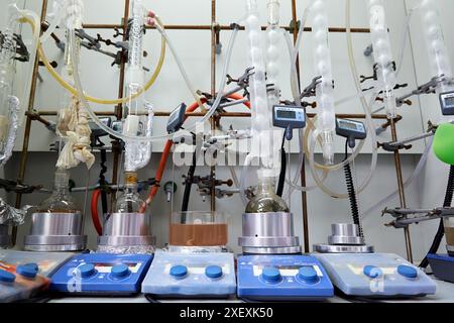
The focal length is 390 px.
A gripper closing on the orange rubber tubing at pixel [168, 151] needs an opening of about 0.6 in.
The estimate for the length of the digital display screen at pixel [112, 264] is 2.8 in.
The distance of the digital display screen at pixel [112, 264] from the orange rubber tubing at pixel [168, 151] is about 16.6 in.
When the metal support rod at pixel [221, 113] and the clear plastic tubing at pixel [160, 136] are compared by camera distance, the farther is the metal support rod.
